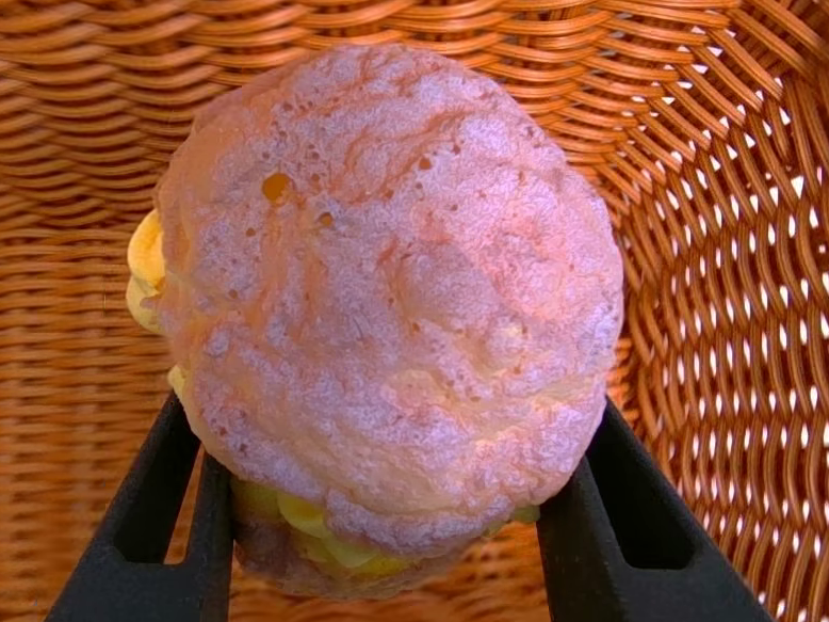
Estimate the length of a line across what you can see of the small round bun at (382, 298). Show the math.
Real size ≈ 5.3 cm
Edge pixels: (268, 487), (506, 94)
Apparent size = √((506 - 268)² + (487 - 94)²) = 459 px
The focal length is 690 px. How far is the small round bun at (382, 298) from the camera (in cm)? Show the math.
Distance from the camera = focal length · real size / apparent size = 690 · 5.3 / 459 = 8.0 cm
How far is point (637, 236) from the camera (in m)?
0.230
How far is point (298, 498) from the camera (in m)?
0.080
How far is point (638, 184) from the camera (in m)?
0.223
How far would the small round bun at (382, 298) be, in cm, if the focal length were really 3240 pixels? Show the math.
Distance from the camera = focal length · real size / apparent size = 3240 · 5.3 / 459 = 37.4 cm
